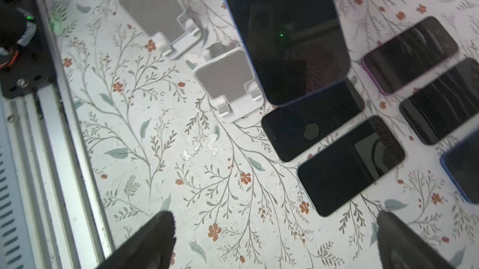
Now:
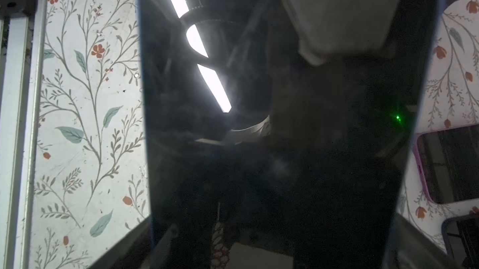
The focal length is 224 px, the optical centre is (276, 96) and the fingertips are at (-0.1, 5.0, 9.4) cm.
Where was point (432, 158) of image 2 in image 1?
[379, 65]
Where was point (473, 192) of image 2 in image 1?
[410, 76]
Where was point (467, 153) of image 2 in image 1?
[398, 54]
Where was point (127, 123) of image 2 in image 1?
[159, 128]
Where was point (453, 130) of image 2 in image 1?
[384, 44]
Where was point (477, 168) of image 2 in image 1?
[407, 60]
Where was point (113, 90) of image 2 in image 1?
[139, 110]
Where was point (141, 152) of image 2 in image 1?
[177, 144]
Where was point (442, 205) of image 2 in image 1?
[394, 94]
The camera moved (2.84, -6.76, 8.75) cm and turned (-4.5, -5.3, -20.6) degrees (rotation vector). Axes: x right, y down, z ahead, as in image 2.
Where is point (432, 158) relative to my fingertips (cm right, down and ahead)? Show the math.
Match in image 1: (379, 65)
Lens distortion: small, but non-square pixels can throw off triangulation
Depth ≈ 24.0 cm
Right of the camera ≈ 16.8 cm
Down from the camera ≈ 6.2 cm
Offset = (right, down, depth) − fingertips = (16.8, 6.2, 24.0) − (-0.1, 5.0, 9.4) = (16.9, 1.2, 14.6) cm
Is that point where the fingertips would close? no
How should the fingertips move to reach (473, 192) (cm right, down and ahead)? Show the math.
Match in image 1: (410, 76)
Lens distortion: small, but non-square pixels can throw off triangulation
Depth ≈ 23.3 cm
Right of the camera ≈ 20.6 cm
Down from the camera ≈ 9.4 cm
Offset = (right, down, depth) − fingertips = (20.6, 9.4, 23.3) − (-0.1, 5.0, 9.4) = (20.7, 4.4, 13.9) cm
Is that point where the fingertips would close? no
